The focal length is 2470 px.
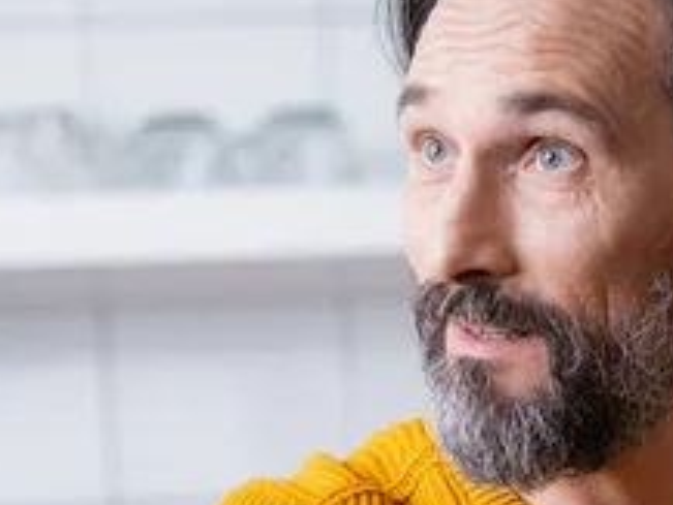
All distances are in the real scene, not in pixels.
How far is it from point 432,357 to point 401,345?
125 centimetres

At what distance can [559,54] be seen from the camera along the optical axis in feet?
5.06

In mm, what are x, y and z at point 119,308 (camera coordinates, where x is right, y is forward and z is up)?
(-238, 2702, -61)

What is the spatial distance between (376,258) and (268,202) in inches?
5.4

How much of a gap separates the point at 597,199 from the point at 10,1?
4.43ft

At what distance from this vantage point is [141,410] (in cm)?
268

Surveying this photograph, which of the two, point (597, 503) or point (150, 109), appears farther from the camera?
point (150, 109)

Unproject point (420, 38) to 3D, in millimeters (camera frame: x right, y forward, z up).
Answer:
(56, 1678, 144)

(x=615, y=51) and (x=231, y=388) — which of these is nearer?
(x=615, y=51)

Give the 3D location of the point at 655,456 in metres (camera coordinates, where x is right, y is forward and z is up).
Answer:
(0.20, 1.53, -0.13)

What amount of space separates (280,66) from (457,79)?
124 centimetres

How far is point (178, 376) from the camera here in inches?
106

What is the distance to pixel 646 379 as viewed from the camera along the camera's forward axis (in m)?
1.49

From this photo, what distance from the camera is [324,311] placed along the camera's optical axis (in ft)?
8.96

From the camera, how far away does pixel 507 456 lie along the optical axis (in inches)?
57.3

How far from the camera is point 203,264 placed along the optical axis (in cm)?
251

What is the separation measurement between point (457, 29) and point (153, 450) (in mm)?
1197

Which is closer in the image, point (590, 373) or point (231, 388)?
point (590, 373)

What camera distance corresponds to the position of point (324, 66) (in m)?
2.78

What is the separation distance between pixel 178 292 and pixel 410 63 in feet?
3.34

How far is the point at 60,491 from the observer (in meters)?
2.66
